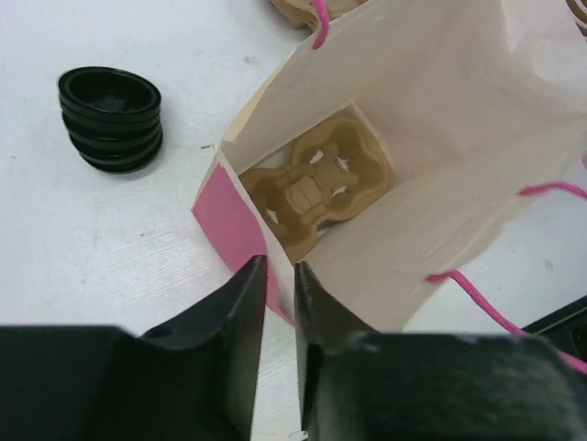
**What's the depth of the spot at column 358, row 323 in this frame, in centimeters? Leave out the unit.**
8.2

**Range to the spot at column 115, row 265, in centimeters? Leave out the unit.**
38.2

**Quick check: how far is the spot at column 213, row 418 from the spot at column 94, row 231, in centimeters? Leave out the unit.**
37.6

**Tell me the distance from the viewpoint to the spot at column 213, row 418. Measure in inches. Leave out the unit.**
2.6

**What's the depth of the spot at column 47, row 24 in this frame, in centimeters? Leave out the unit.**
41.3

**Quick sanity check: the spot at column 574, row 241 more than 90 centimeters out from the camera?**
No

